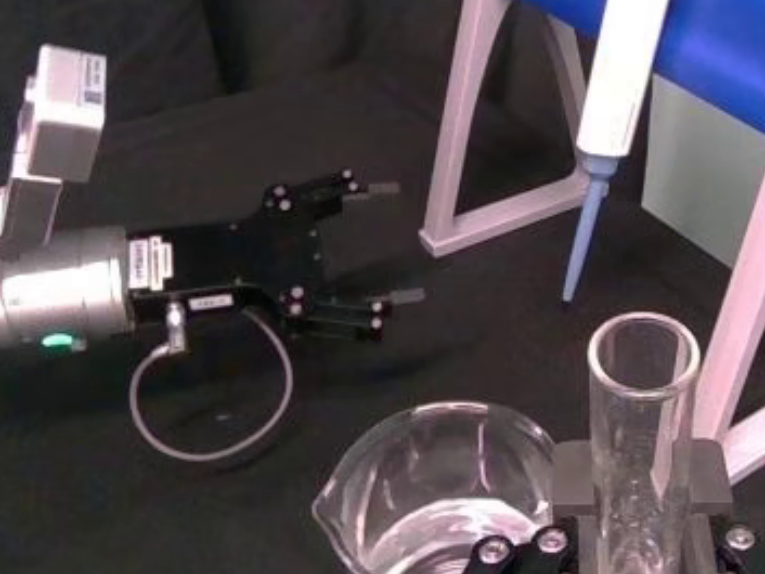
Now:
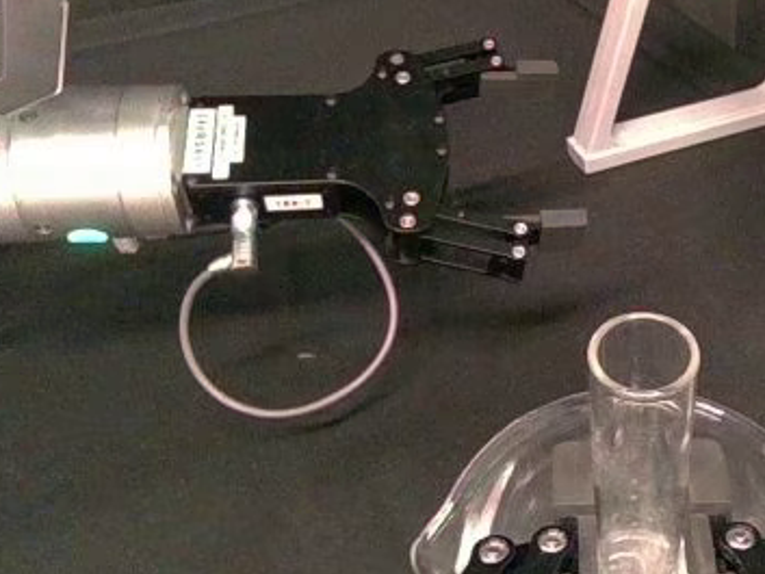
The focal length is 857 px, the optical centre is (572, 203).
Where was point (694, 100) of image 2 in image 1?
[517, 192]
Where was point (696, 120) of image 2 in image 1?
[518, 208]
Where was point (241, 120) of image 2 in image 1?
[168, 246]
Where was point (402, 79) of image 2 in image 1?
[284, 206]
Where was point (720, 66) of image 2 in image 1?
[540, 160]
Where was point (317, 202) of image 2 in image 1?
[228, 300]
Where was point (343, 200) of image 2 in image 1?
[247, 297]
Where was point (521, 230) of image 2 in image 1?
[377, 307]
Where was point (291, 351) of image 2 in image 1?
[211, 413]
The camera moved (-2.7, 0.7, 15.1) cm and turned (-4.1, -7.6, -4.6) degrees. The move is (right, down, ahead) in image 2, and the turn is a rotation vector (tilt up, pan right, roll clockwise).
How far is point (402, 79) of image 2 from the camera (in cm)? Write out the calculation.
Match in image 1: (284, 206)
Lens distortion: small
Without the rotation = (284, 206) rotated by (4.1, 7.6, 4.6) degrees = (408, 128)
Disparity in y = 128 - 79 = 49 px
Pixels from centre = 128 - 203 = -75 px
Depth = (focal length * move down - pixels from centre * move ahead) / disparity = (857 * 0.7 - (-75) * 15.1) / 49 = (599.9 - (-1132.5)) / 49 = 1732.4 / 49 = 35.4 cm
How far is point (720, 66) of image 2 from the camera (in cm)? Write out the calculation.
Match in image 1: (540, 160)
Lens distortion: small
Without the rotation = (540, 160) rotated by (4.1, 7.6, 4.6) degrees = (660, 100)
Disparity in x = 660 - 720 = -60 px
Pixels from centre = 660 - 572 = 88 px
Depth = (focal length * move right - pixels from centre * move ahead) / disparity = (857 * (-2.7) - 88 * 15.1) / (-60) = (-2313.9 - 1328.8) / (-60) = -3642.7 / (-60) = 60.7 cm
